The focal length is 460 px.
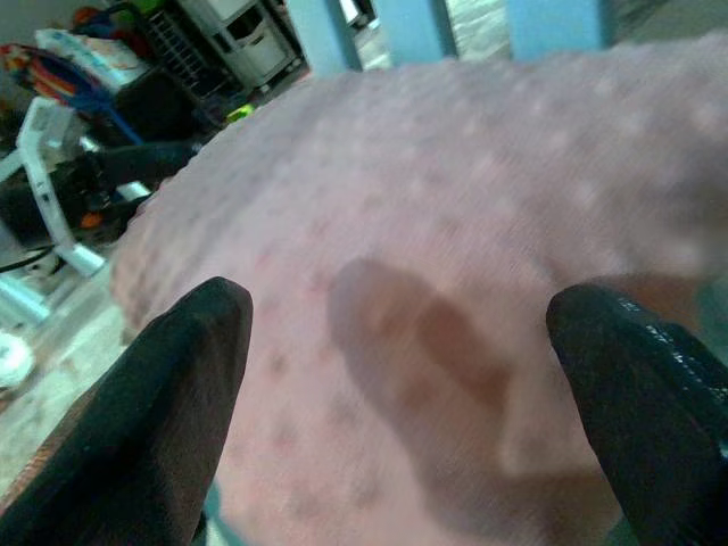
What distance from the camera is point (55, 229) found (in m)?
0.28

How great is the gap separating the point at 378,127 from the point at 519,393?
130mm

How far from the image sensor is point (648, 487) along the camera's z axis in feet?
0.23

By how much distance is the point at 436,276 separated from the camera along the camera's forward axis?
0.386 feet

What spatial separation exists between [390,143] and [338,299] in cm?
7.2

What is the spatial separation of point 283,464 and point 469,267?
6.9 cm

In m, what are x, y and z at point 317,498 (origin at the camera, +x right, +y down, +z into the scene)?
(-0.011, 0.054, 0.110)

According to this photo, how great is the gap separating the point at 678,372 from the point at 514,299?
0.04m

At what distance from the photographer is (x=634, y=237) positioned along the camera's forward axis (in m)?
0.10

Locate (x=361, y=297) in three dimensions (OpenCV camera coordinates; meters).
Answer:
(-0.001, 0.007, 0.127)

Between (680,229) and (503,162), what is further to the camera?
(503,162)

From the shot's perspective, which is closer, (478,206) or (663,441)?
(663,441)

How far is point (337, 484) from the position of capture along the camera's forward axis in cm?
10.9

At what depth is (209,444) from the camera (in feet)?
0.26

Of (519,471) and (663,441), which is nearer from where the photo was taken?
(663,441)

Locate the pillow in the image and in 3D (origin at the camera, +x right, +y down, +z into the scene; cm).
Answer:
(433, 229), at (1.9, -1.2, 12.7)

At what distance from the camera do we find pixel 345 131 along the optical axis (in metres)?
0.21

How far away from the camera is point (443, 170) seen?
0.14 m
